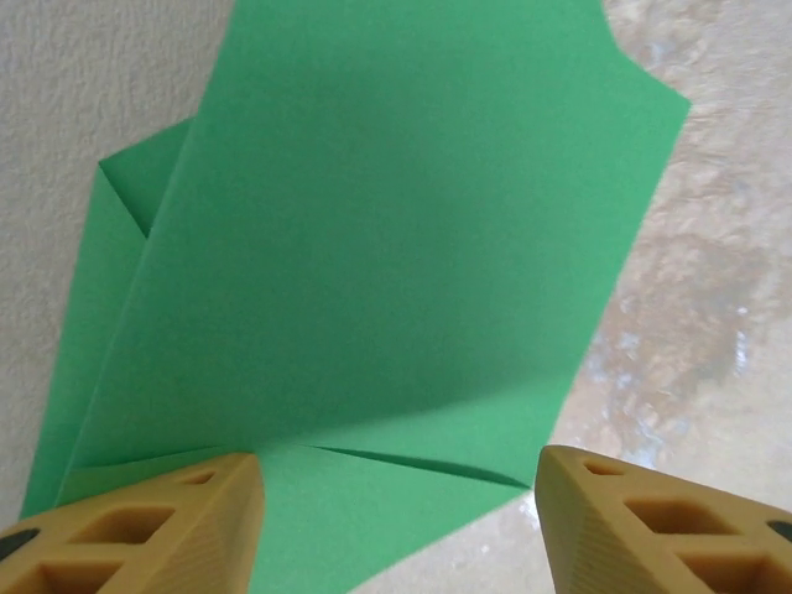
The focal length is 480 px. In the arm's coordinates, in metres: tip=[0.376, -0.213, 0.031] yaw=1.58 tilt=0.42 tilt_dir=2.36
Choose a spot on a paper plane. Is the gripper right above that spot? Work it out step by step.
Paper plane: pixel (371, 272)
Spot straight below the gripper: (383, 450)
Error right in the image ≈ -0.003 m
Error up in the image ≈ 0.038 m
Image right, in the arm's axes = (cos(yaw), sin(yaw)) = (cos(1.58), sin(1.58)) = (-0.009, 1.000)
Image up, in the arm's axes = (-sin(yaw), cos(yaw)) = (-1.000, -0.009)
Move = error right · image right + error up · image up = -0.003 · (-0.009, 1.000) + 0.038 · (-1.000, -0.009) = (-0.038, -0.003) m
Target = tip + move = (0.376, -0.213) + (-0.038, -0.003) = (0.338, -0.216) m
Length of the move = √((-0.038)² + (-0.003)²) = 0.038 m
Lined up (within 0.02 m)? 0.038 ≥ 0.02, so no
